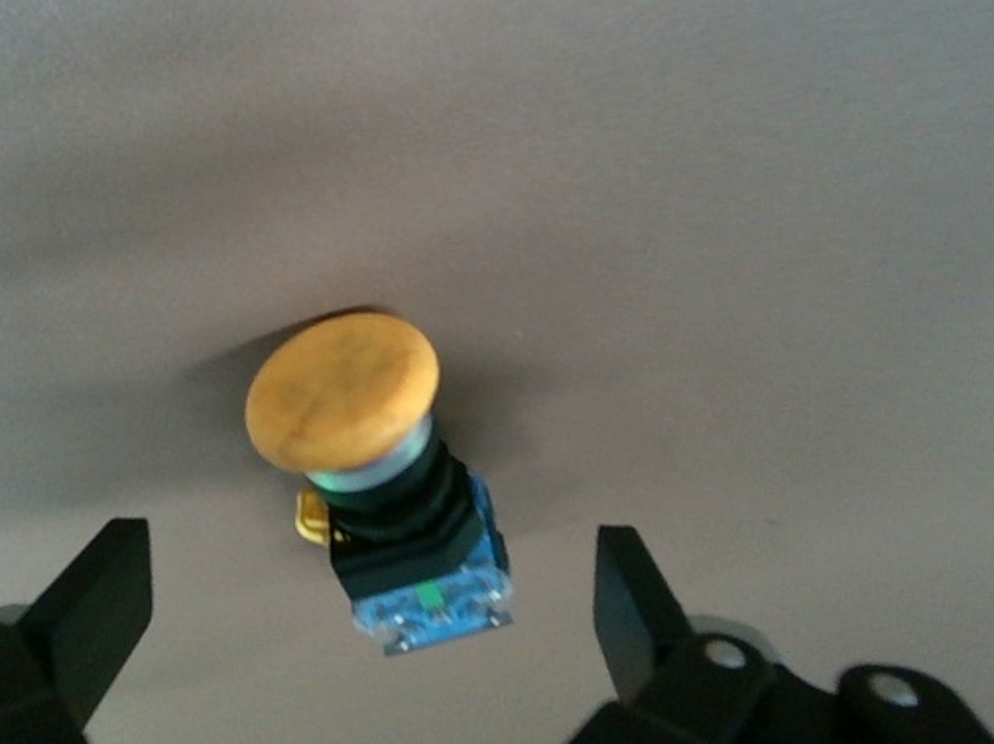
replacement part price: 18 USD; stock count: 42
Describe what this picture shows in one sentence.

A push button with a round yellow-orange cap, a black body and a blue base lies on a plain greyish surface, with two black gripper fingers reaching in from the bottom corners.

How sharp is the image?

Somewhat blurry and grainy

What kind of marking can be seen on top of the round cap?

Faint dark smudges

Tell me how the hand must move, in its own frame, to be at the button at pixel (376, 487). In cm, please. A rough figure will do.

0 centimetres right / 2 centimetres up / 1 centimetre back.

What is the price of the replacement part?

The replacement part costs 18 USD.

